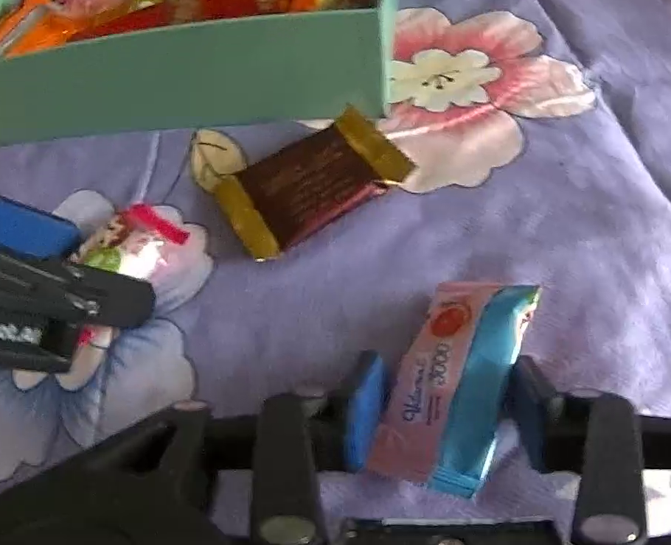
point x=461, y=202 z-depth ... 21.3 cm
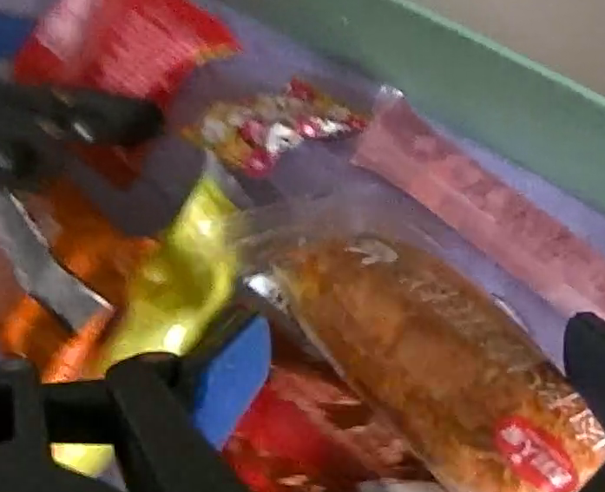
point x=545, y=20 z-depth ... 20.7 cm
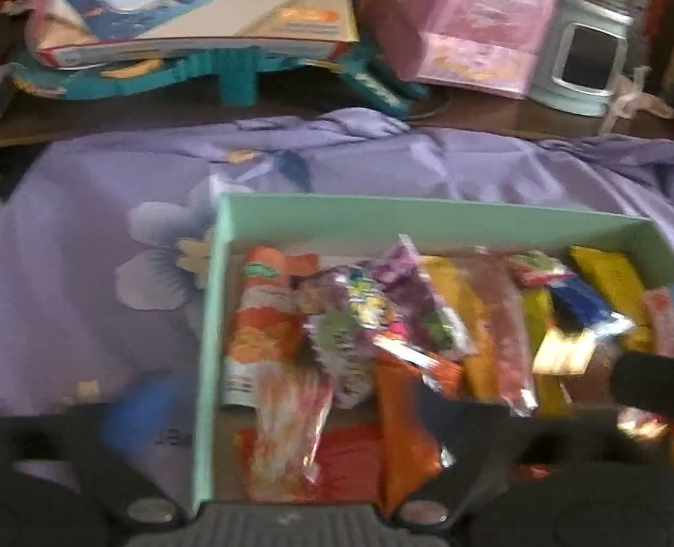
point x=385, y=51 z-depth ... 51.3 cm
